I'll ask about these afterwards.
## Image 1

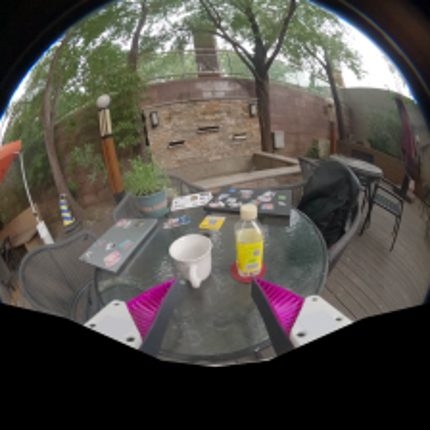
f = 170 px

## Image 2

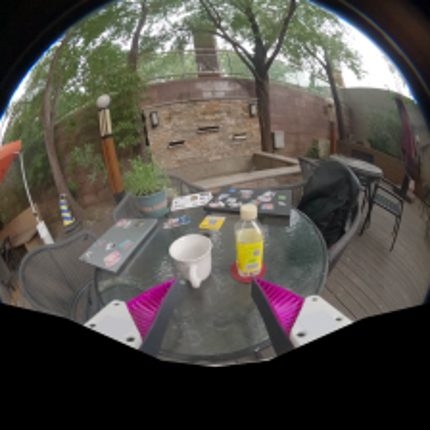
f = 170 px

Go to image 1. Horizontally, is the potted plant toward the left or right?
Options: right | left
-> left
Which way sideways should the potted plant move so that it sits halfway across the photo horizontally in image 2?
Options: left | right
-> right
